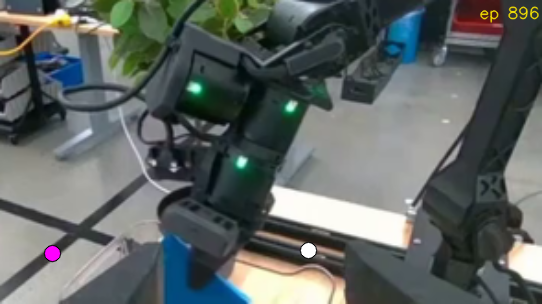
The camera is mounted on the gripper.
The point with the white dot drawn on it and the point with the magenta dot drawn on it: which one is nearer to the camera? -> the point with the white dot drawn on it
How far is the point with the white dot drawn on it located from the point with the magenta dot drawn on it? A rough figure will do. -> approximately 1.6 meters
